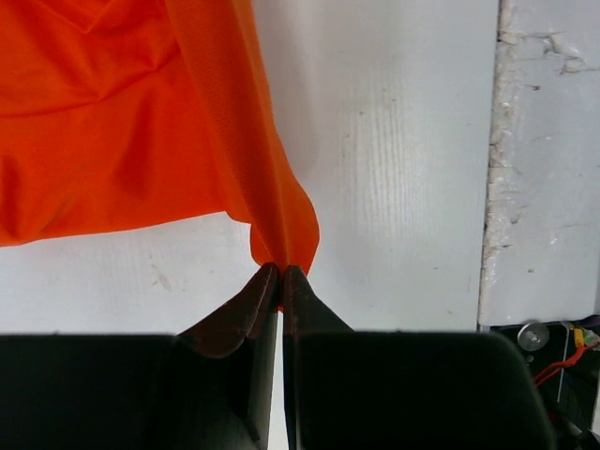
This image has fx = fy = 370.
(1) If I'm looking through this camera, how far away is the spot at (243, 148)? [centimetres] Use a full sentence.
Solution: The depth of the spot at (243, 148) is 14.0 centimetres.
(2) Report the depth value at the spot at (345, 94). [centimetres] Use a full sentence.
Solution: The distance from the camera to the spot at (345, 94) is 28.9 centimetres.
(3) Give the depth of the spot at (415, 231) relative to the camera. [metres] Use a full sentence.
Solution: The distance from the camera to the spot at (415, 231) is 0.319 metres.
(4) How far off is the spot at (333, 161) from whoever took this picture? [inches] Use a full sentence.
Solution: From where the picture was taken, the spot at (333, 161) is about 11.9 inches away.
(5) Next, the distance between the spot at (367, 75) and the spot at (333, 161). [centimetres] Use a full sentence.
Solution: A straight line from the spot at (367, 75) to the spot at (333, 161) would be 7.2 centimetres long.
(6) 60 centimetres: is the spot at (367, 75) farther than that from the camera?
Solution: no
